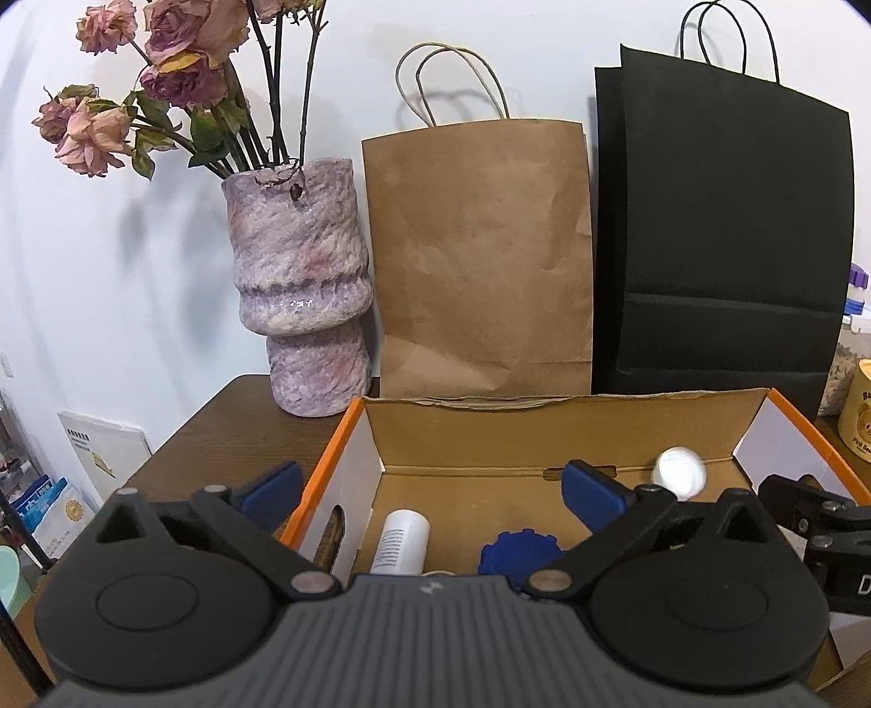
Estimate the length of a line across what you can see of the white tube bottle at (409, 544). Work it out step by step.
Physical size ≈ 2.7 cm
Endpoints: (379, 539), (427, 548)
Size in the image = √((427 - 379)² + (548 - 539)²) = 49 px
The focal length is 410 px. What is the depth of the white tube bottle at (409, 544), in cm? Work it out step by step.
Depth = focal length × physical size / size in the image = 410 × 2.7 / 49 = 22.6 cm
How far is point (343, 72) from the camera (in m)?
0.34
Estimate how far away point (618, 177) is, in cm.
27.1
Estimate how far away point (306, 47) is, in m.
0.33
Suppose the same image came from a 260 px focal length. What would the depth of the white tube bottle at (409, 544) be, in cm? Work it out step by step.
Depth = focal length × physical size / size in the image = 260 × 2.7 / 49 = 14.3 cm
